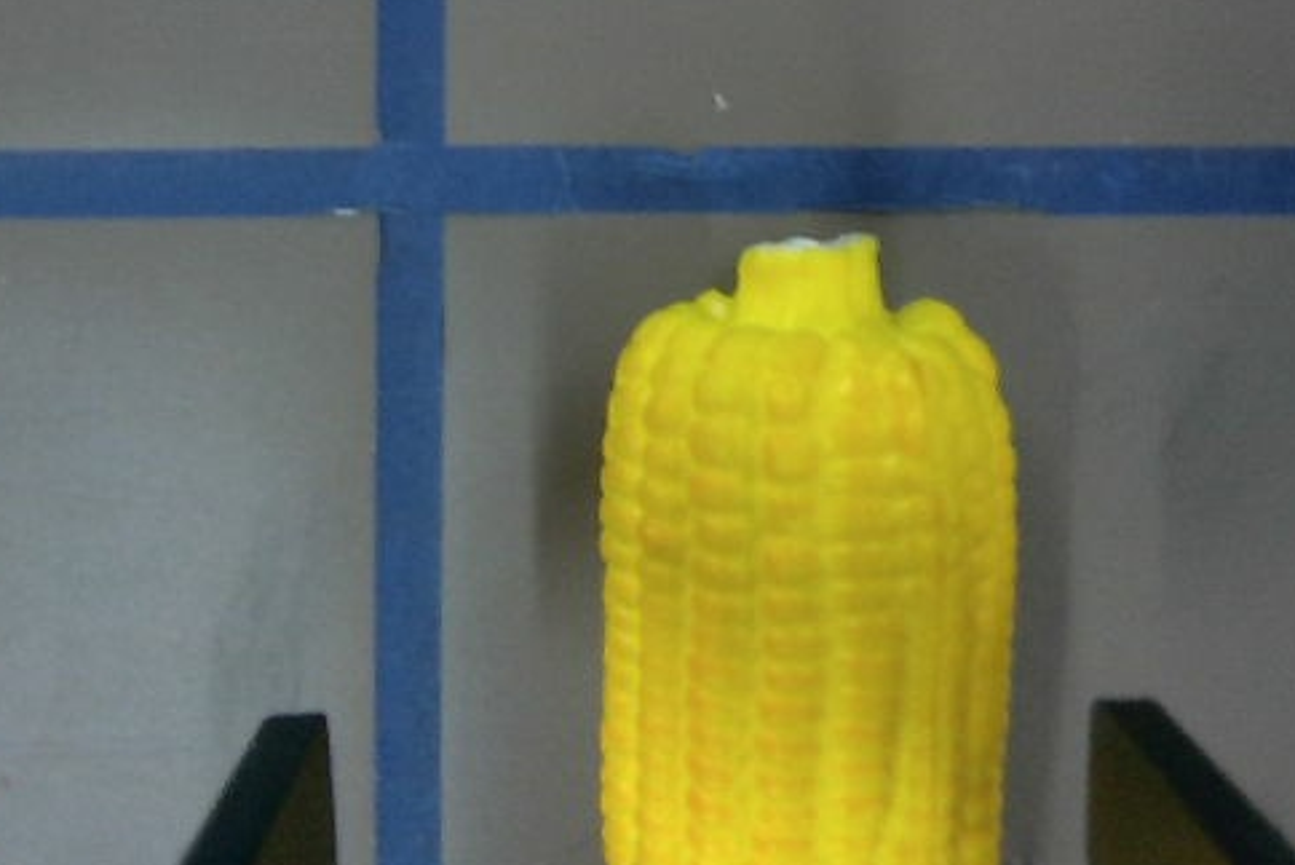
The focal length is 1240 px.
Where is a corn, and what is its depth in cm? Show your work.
Position in the image: (809, 504)
Opposite edges: (606, 581), (1012, 581)
Size in pixels = 1012 - 606 = 406 px
True size: about 4.9 cm
Distance = focal length * true size / size in pixels = 1240 * 4.9 / 406 = 15.0 cm
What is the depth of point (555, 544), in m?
0.183
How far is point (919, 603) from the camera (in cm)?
14.1
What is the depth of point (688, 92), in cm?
17.7
